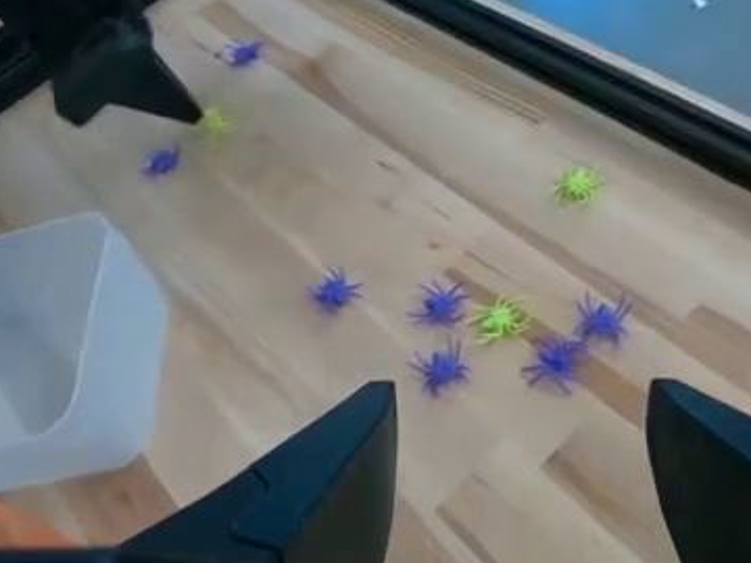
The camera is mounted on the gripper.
Which side of the bright green spider at column 499, row 320, right or left in the image, would need padding to protect it from a sideways knock against the purple spider at column 336, row 292?
Left
If the gripper shifted slightly right, as seen from its camera, would its distance to the purple spider at column 336, row 292 become larger or smaller?
Larger
To move the bright green spider at column 499, row 320 toward the frame edge it is already nearest, should the wrist yaw right or left?
Left
